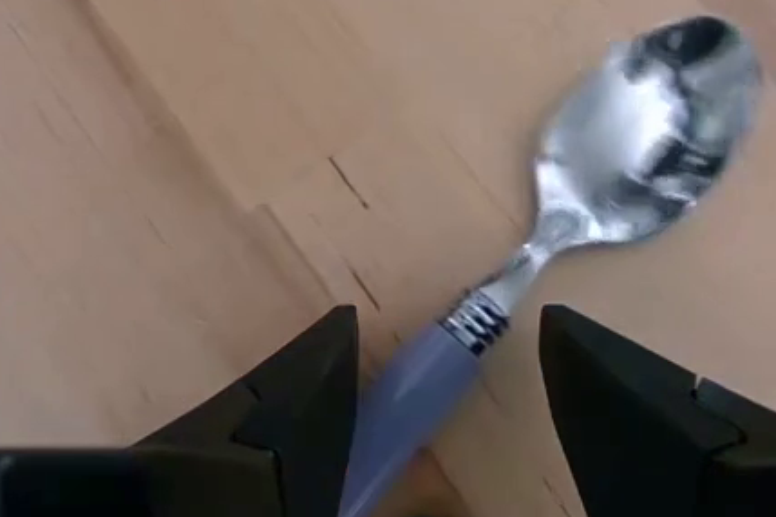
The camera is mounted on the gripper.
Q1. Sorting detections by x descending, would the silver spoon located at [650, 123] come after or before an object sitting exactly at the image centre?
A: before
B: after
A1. A

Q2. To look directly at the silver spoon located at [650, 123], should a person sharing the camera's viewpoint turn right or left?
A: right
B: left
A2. A

